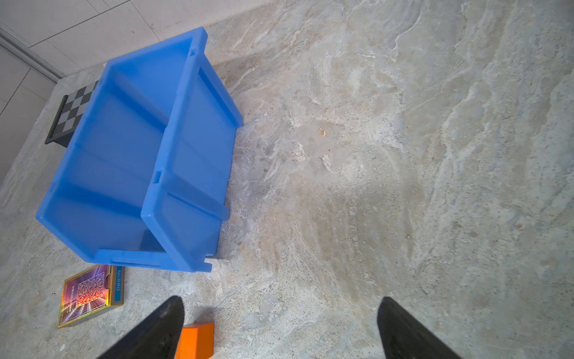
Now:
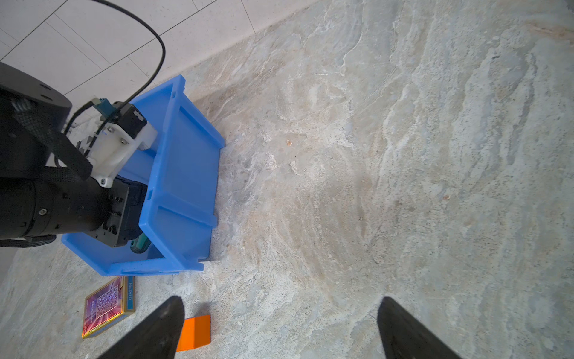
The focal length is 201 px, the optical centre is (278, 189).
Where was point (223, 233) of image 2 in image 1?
[234, 228]
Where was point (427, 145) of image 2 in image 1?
[497, 160]
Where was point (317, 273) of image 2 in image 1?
[349, 293]
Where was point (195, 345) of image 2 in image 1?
[196, 355]
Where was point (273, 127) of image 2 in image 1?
[303, 111]
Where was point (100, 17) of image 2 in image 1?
out of view
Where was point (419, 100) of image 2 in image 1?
[490, 103]
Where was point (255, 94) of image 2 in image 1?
[282, 69]
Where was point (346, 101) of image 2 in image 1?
[396, 92]
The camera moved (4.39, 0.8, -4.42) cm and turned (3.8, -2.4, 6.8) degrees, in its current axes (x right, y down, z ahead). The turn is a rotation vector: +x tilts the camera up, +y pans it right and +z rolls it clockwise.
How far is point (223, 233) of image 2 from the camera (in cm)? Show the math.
Match in image 1: (234, 228)
Lens distortion: small
Without the rotation = (234, 228) rotated by (-3.8, 2.4, -6.8) degrees = (248, 246)
Disparity in x = 248 − 223 = 25 px
Pixels from centre = 248 − 278 = -30 px
Depth = (focal length × move right − pixels from centre × move ahead) / disparity = (201 × 4.39 − (-30) × (-4.42)) / 25 = (882.39 − 132.6) / 25 = 749.79 / 25 = 30.0 cm
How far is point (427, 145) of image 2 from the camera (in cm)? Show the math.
Match in image 1: (497, 160)
Lens distortion: small
Without the rotation = (497, 160) rotated by (-3.8, 2.4, -6.8) degrees = (509, 145)
Disparity in x = 509 − 427 = 82 px
Pixels from centre = 509 − 278 = 231 px
Depth = (focal length × move right − pixels from centre × move ahead) / disparity = (201 × 4.39 − 231 × (-4.42)) / 82 = (882.39 − (-1021.02)) / 82 = 1903.41 / 82 = 23.2 cm
